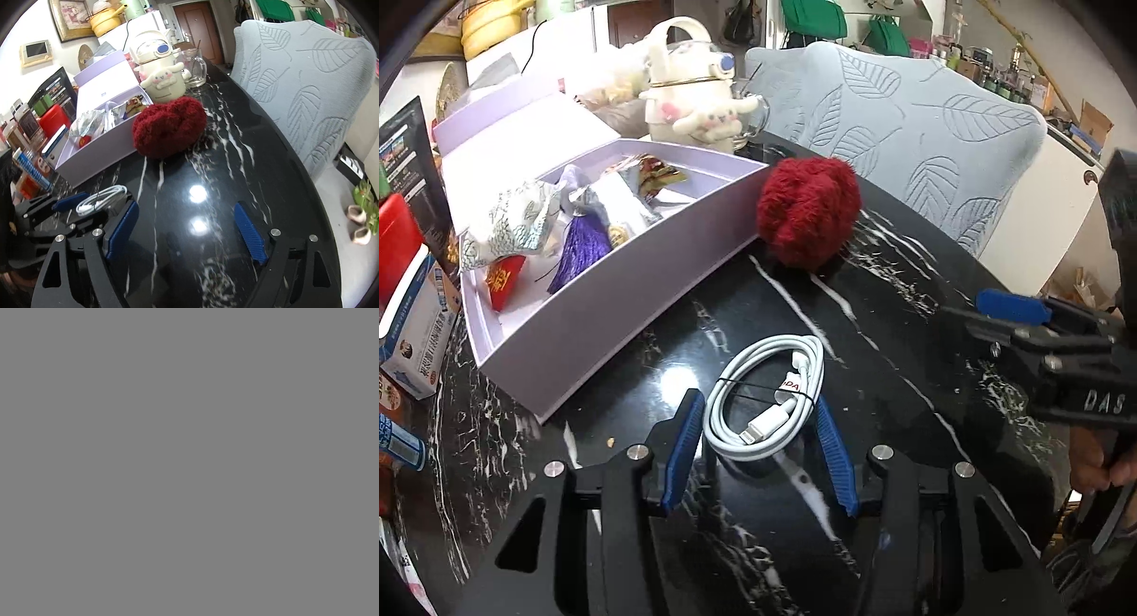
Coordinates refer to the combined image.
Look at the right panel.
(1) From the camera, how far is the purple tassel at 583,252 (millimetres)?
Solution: Somewhere near 198 mm.
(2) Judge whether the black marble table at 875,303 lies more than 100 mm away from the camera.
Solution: yes
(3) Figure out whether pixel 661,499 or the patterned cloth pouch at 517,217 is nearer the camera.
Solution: Going with pixel 661,499.
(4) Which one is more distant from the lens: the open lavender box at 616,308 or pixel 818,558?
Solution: The open lavender box at 616,308 is deeper.
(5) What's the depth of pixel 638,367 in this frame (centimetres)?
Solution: That's 15.4 cm.
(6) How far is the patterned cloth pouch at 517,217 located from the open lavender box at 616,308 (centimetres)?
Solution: Roughly 10.7 cm in a straight line.
